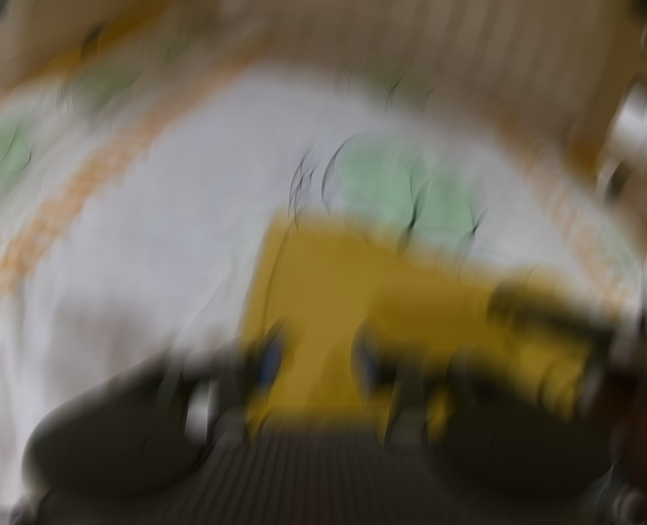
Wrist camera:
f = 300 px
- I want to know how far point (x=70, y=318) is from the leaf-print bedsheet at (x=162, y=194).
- about 18.0 centimetres
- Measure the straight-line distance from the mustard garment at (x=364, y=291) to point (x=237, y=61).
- about 75.8 centimetres
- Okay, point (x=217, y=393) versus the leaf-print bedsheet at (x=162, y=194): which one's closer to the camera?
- point (x=217, y=393)
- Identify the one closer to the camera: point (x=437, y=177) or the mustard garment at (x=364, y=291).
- the mustard garment at (x=364, y=291)
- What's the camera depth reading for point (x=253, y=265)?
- about 27.2 centimetres
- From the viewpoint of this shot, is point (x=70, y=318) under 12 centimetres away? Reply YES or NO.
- NO
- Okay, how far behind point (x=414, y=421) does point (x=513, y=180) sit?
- about 47.5 centimetres
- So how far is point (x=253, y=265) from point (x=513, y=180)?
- about 58.4 centimetres
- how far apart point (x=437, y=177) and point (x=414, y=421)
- about 47.0 centimetres
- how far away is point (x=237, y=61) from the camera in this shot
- about 65.8 centimetres
